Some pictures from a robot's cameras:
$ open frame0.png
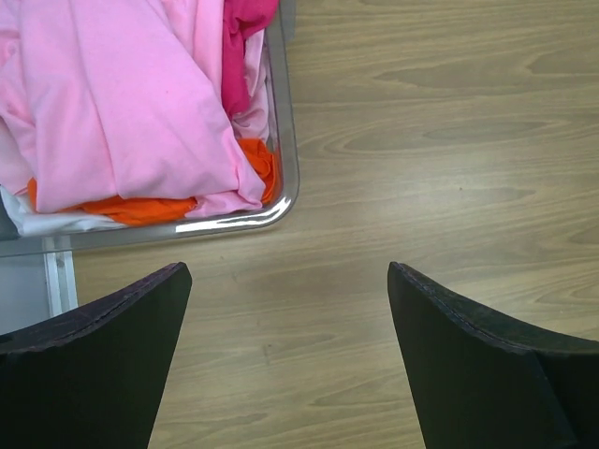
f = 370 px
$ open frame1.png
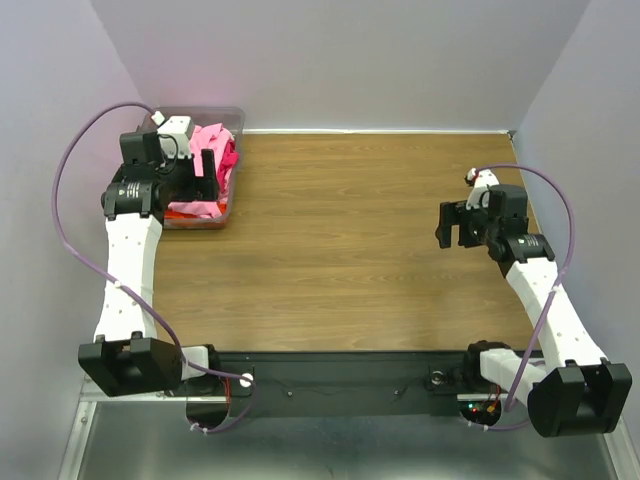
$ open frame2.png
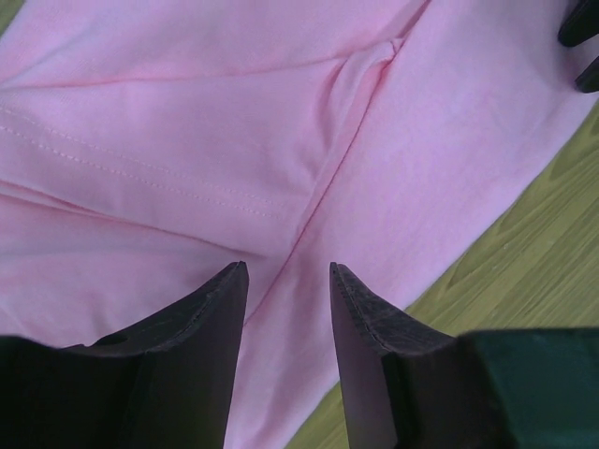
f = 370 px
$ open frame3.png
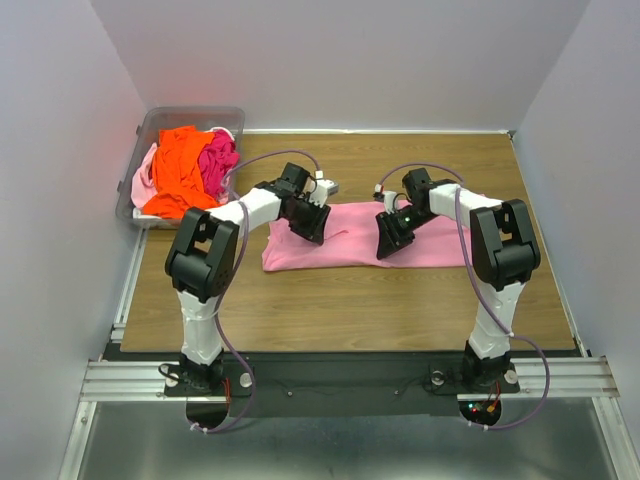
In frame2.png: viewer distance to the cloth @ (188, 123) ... 14.2 cm.
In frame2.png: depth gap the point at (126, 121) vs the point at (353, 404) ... 4.9 cm.
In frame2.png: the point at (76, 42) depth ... 12.4 cm.
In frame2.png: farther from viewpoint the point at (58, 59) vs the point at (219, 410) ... The point at (58, 59).
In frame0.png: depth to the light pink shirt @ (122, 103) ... 28.8 cm.
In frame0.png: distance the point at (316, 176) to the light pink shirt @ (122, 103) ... 20.8 cm.
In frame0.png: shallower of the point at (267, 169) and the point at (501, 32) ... The point at (267, 169).
